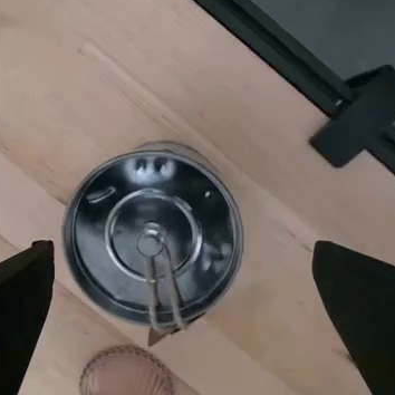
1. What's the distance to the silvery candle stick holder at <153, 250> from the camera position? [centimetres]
15.6
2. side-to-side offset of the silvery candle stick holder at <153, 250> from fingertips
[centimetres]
1.1 to the left
